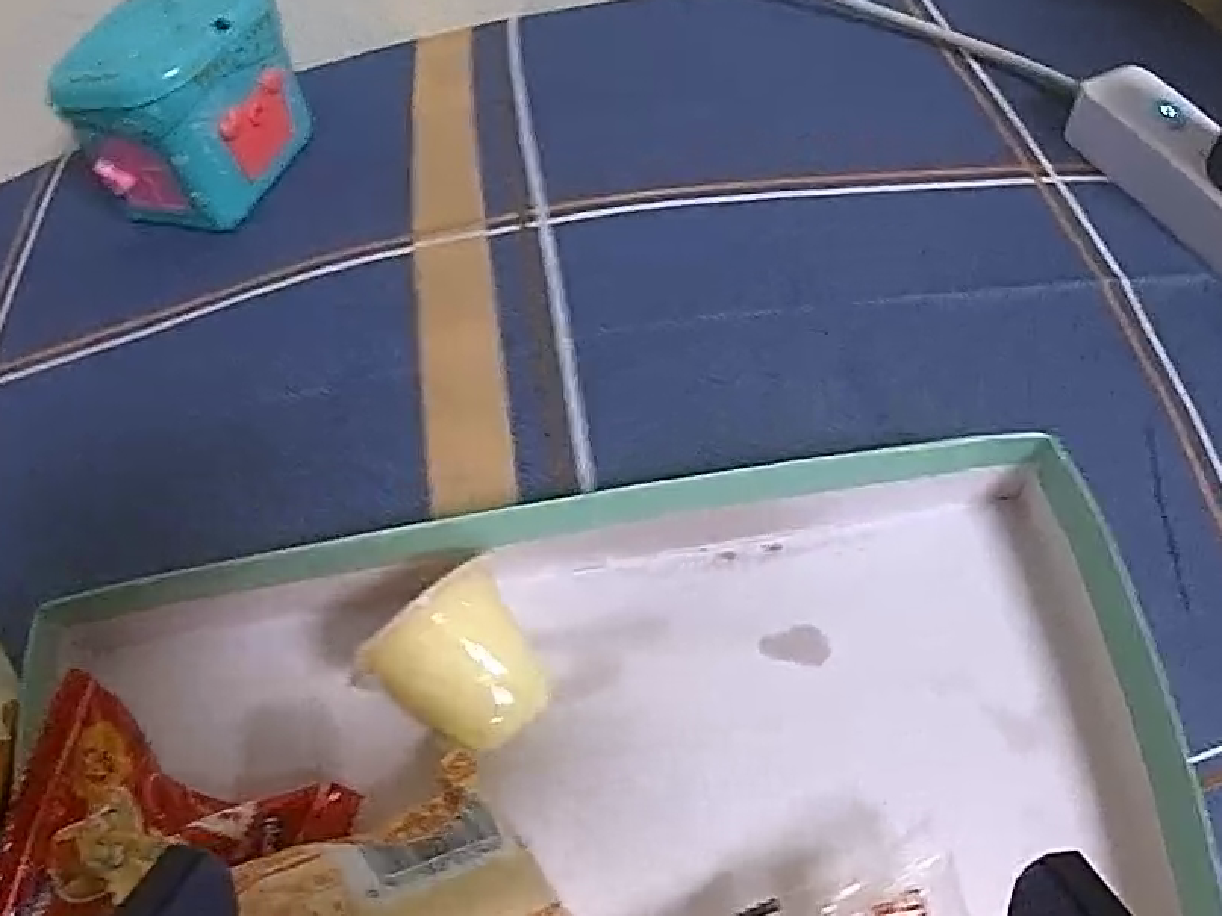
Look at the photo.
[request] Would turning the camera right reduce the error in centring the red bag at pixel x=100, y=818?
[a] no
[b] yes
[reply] a
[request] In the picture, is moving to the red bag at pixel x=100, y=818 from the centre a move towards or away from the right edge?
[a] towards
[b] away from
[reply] b
